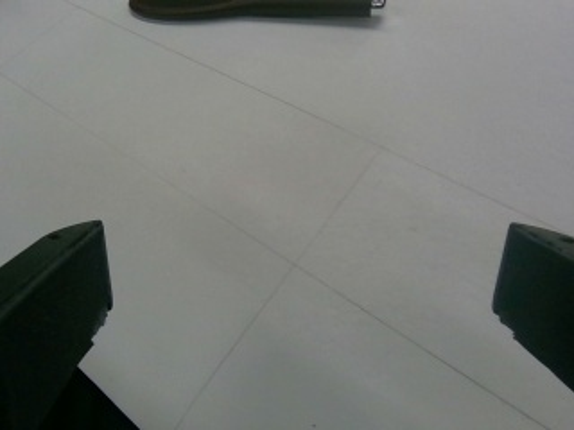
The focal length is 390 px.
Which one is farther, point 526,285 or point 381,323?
point 381,323

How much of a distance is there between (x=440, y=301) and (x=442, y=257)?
0.080ft

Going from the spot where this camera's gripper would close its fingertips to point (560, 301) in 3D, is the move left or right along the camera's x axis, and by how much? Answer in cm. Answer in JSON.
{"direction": "right", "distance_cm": 5.2}

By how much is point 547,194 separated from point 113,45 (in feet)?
1.071

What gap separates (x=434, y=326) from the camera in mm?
195

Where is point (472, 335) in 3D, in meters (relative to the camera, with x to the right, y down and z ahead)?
(0.089, 0.058, 0.192)

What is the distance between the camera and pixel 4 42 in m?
0.325

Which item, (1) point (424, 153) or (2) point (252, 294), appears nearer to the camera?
(2) point (252, 294)

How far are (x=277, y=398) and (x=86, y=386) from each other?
0.099 m

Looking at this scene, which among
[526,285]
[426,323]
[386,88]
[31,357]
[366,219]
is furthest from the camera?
[386,88]

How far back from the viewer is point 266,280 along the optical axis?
212mm

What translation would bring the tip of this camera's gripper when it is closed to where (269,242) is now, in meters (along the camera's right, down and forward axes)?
(-0.012, 0.007, 0.109)

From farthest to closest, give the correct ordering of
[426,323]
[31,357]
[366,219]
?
[366,219] > [426,323] > [31,357]

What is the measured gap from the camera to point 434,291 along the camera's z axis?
20.3 cm

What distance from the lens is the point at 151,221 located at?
23.4 centimetres

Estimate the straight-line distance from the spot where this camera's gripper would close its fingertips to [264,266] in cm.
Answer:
10.6

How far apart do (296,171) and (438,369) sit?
0.132 meters

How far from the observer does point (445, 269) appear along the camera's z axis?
208mm

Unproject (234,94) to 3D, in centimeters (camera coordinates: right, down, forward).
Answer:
(-3.8, -8.6, 27.5)

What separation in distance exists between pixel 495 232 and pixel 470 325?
0.054m

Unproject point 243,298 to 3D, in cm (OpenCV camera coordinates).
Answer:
(-2.4, 4.5, 20.8)

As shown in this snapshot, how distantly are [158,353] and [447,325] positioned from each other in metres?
0.146

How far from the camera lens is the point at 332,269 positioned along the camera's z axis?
21.2 cm

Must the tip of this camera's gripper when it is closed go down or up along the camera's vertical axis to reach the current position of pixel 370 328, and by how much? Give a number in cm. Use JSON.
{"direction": "down", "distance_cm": 4.8}

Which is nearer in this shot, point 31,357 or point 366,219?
point 31,357

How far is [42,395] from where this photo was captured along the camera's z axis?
64 mm

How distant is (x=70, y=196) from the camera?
246 millimetres
